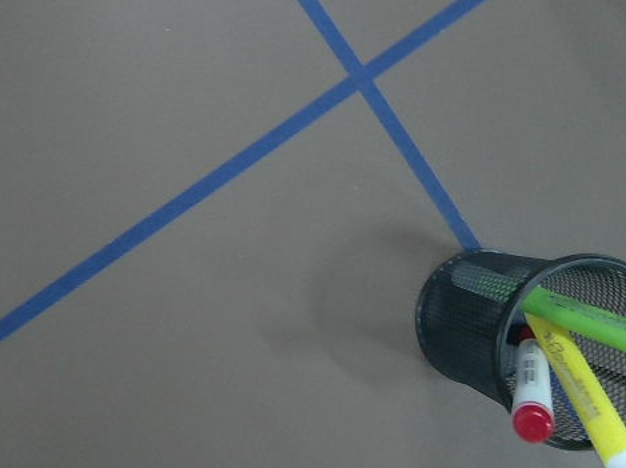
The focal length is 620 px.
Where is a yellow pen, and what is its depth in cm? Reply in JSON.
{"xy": [617, 450], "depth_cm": 25.6}
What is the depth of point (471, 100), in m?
0.38
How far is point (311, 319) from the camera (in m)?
0.36
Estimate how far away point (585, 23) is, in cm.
38.4
